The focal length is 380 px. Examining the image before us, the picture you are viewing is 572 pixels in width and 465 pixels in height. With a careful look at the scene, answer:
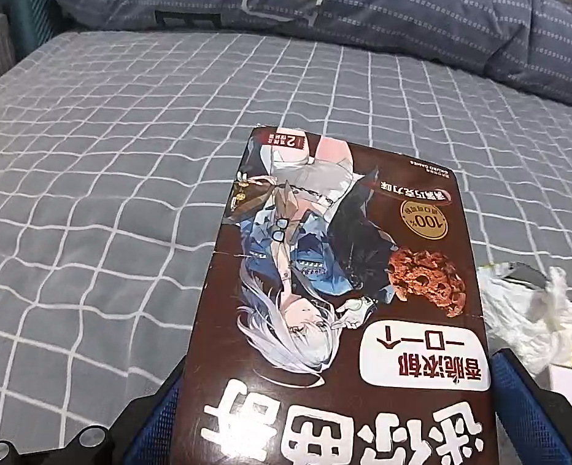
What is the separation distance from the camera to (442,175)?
5.86 inches

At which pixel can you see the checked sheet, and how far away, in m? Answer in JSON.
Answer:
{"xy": [42, 238], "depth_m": 0.266}

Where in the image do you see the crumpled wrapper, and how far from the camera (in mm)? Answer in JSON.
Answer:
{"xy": [529, 311], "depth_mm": 205}

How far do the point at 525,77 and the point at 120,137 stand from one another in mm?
696

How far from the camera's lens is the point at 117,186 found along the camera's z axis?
308 mm

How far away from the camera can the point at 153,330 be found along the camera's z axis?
208 mm

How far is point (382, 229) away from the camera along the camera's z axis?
0.402 feet

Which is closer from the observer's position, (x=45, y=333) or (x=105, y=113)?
(x=45, y=333)

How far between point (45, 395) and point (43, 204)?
18.3 cm

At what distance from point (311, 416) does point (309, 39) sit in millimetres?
706

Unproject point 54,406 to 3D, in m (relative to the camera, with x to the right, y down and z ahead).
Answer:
(-0.138, 0.094, 0.171)

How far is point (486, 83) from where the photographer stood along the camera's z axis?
60.5 cm

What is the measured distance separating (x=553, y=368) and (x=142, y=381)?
8.18 inches

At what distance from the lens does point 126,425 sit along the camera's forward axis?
75mm

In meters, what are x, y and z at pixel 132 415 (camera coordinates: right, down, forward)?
(-0.039, 0.043, 0.079)

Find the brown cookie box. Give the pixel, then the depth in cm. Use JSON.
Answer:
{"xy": [330, 354], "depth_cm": 9.3}

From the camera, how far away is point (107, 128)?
1.305 ft

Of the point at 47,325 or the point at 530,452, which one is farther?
the point at 47,325

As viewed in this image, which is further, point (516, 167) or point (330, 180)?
point (516, 167)

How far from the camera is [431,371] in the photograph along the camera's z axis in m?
0.09
